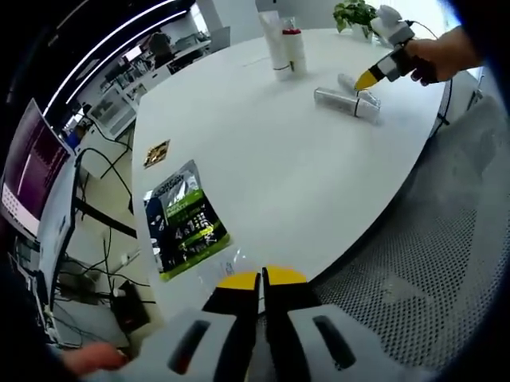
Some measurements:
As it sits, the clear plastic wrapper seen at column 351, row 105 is 3.0 centimeters tall.
